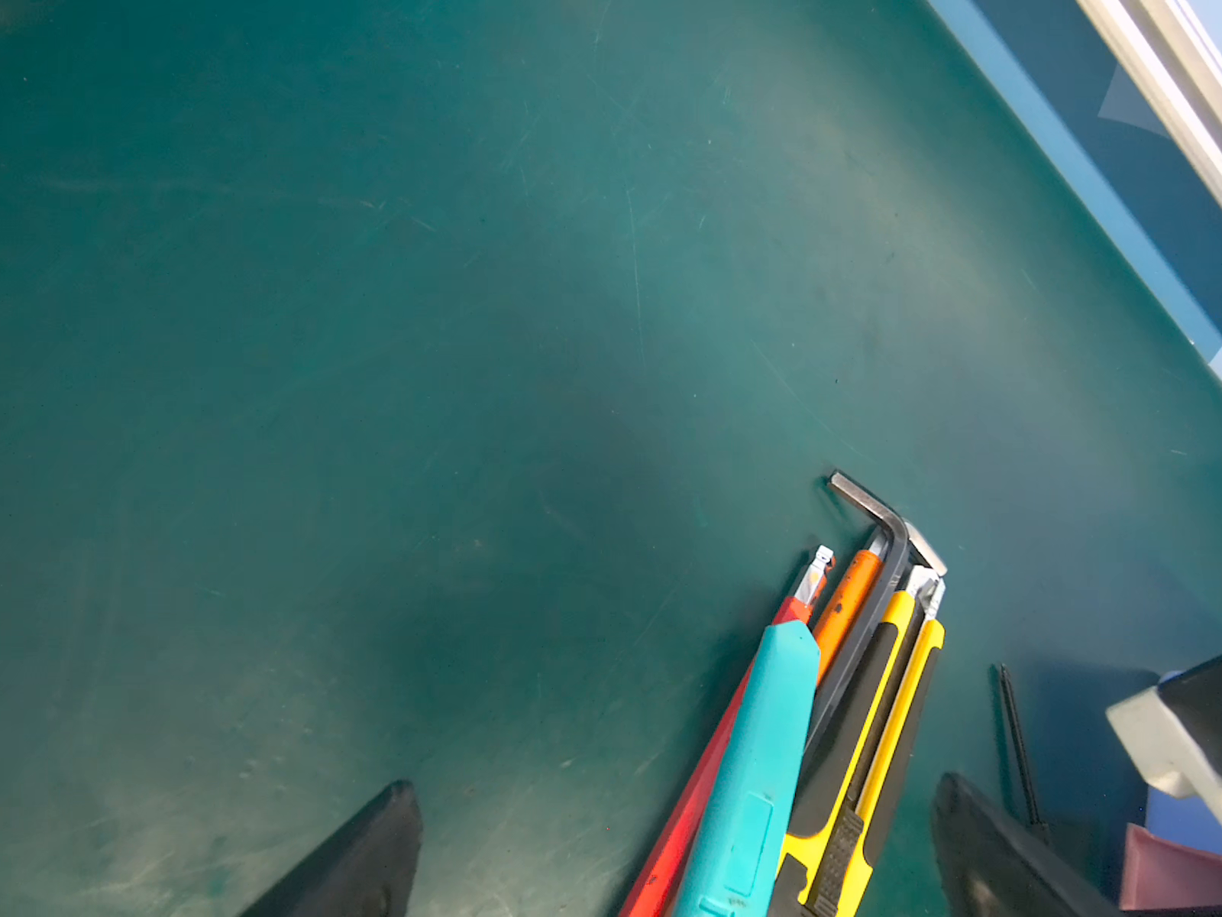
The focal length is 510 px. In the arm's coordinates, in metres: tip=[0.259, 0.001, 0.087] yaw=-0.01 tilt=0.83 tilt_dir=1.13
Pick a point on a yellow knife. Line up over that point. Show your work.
Yellow knife: at (879, 715)
Going straight down, the gripper lands at: (567, 725)
Offset right in the image ≈ 0.114 m
Offset up in the image ≈ -0.002 m
Image right, in the arm's axes = (cos(yaw), sin(yaw)) = (cos(-0.01), sin(-0.01)) = (1.000, -0.010)
Image up, in the arm's axes = (-sin(yaw), cos(yaw)) = (0.010, 1.000)
Move = offset right × image right + offset up × image up = 0.114 × (1.000, -0.010) + (-0.002) × (0.010, 1.000) = (0.114, -0.003) m
Target = tip + move = (0.259, 0.001) + (0.114, -0.003) = (0.373, -0.002) m
Length of the move = √(0.114² + (-0.003)²) = 0.114 m
Lined up before the move (within 0.02 m)? 0.114 ≥ 0.02, so no
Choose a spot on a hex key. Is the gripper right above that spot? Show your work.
Hex key: at (875, 509)
Going straight down, the gripper lands at: (567, 725)
Offset right in the image ≈ 0.127 m
Offset up in the image ≈ 0.074 m
Image right, in the arm's axes = (cos(yaw), sin(yaw)) = (cos(-0.01), sin(-0.01)) = (1.000, -0.010)
Image up, in the arm's axes = (-sin(yaw), cos(yaw)) = (0.010, 1.000)
Move = offset right × image right + offset up × image up = 0.127 × (1.000, -0.010) + 0.074 × (0.010, 1.000) = (0.128, 0.073) m
Target = tip + move = (0.259, 0.001) + (0.128, 0.073) = (0.387, 0.074) m
Length of the move = √(0.128² + 0.073²) = 0.147 m
Lined up (within 0.02 m)? 0.147 ≥ 0.02, so no
